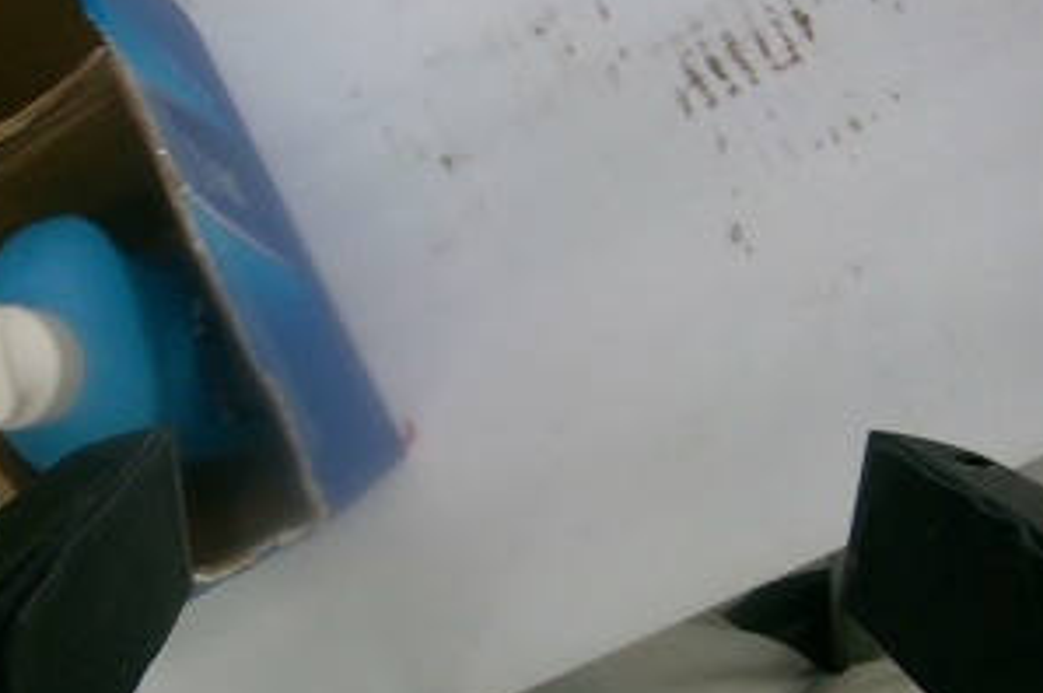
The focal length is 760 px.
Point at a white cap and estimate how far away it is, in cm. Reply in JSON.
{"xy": [12, 351], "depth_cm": 18.9}
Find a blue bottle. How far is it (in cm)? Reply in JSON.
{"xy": [78, 365], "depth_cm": 20.8}
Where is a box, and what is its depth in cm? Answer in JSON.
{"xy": [99, 124], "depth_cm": 24.6}
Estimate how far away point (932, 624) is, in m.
0.080
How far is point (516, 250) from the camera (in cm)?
37.5
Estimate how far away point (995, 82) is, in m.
0.354
